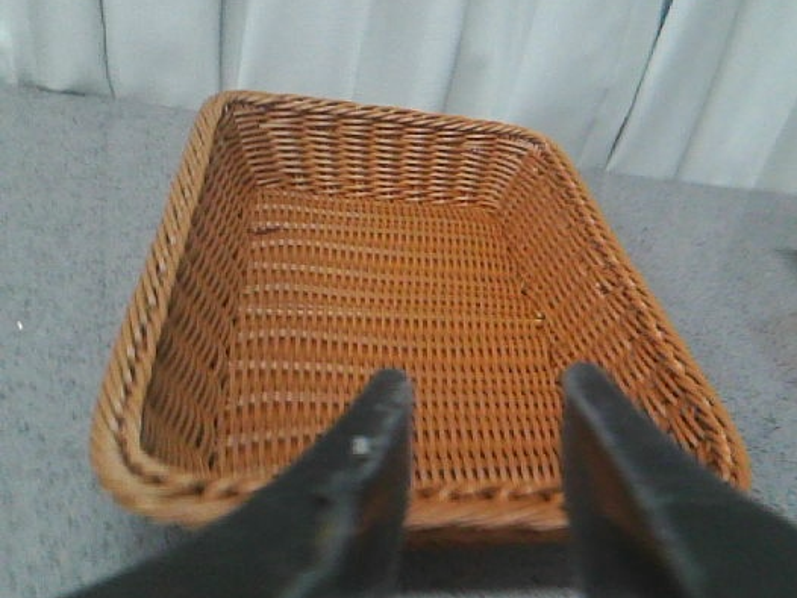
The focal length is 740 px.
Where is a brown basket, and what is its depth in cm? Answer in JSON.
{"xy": [341, 241], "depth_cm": 46.1}
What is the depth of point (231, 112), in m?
0.473
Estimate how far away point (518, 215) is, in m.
0.515
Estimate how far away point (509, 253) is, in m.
0.500
